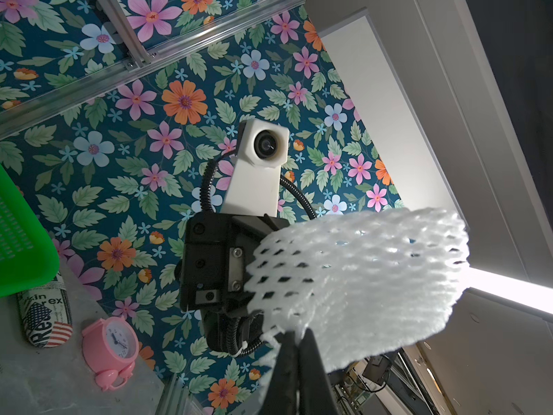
<question>How far is the pink alarm clock from me, looking through this camera in cm?</question>
<answer>49.2 cm.</answer>
<question>The pink alarm clock length in cm?</question>
<answer>14.5 cm.</answer>
